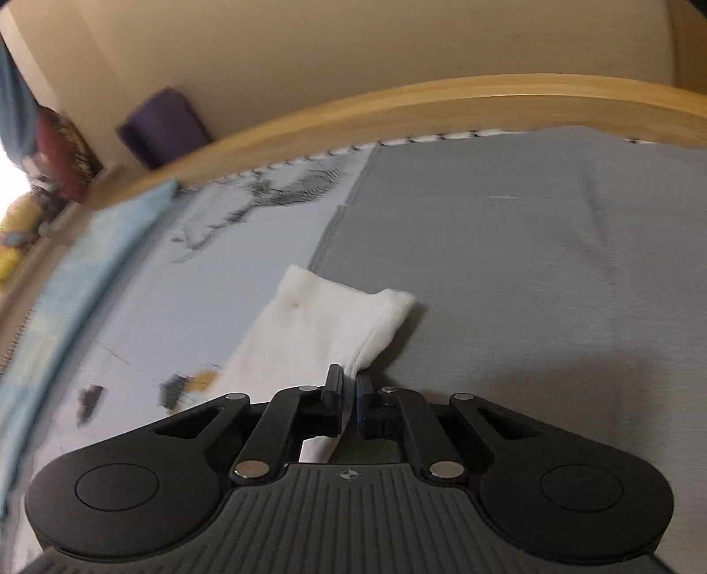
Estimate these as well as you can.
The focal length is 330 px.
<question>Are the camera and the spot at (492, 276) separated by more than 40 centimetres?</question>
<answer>no</answer>
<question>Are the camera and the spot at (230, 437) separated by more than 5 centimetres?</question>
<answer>yes</answer>
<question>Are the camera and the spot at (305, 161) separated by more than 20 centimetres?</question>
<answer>yes</answer>
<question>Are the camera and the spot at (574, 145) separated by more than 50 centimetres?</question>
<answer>no</answer>
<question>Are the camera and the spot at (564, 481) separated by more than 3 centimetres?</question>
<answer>yes</answer>
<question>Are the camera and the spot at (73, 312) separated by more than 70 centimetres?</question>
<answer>no</answer>
